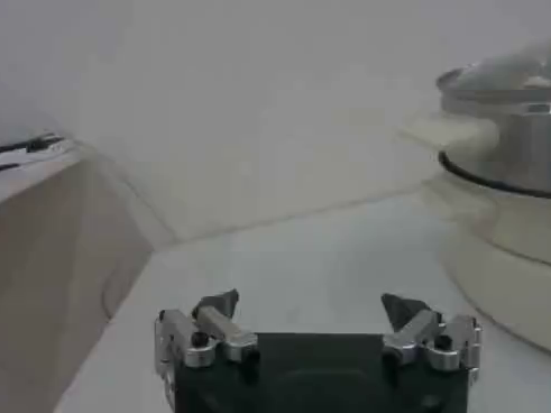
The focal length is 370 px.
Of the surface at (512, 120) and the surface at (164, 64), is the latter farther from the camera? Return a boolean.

True

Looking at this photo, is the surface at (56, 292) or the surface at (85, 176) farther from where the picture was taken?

surface at (56, 292)

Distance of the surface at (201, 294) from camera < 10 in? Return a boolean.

False

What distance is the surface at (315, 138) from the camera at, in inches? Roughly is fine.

25

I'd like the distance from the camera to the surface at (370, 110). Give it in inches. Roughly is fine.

24

